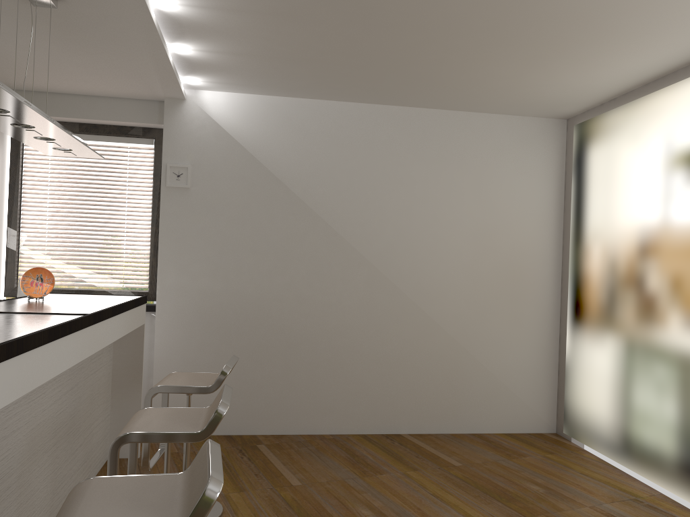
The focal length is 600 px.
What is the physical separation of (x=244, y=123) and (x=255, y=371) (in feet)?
6.57

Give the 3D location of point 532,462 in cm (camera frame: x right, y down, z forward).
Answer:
(138, 150, 439)

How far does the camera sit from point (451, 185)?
509 cm

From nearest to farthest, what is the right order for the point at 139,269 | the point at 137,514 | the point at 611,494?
the point at 137,514 → the point at 611,494 → the point at 139,269

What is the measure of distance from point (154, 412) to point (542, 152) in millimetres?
3999

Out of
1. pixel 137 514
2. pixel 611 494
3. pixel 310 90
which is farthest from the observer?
pixel 310 90

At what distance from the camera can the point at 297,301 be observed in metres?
4.88

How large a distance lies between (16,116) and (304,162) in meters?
2.58

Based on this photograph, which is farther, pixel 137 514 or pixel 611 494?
pixel 611 494

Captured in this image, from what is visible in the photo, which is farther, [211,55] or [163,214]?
[163,214]

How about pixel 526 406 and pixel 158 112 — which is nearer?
pixel 158 112

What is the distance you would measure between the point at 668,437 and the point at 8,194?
16.8 ft

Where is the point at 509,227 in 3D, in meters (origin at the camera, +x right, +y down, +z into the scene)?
(1.42, -0.26, 5.16)

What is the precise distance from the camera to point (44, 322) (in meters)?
2.38

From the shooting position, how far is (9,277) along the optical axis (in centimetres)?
479

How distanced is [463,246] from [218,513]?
291 centimetres

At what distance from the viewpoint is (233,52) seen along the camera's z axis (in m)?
3.88

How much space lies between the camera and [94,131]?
16.1 ft

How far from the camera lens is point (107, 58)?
12.5 feet

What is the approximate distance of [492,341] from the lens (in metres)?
5.14

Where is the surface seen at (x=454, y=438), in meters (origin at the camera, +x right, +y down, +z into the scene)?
(0.91, 1.49, 4.94)

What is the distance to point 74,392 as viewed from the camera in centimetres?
326

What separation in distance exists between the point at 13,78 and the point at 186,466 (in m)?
3.09
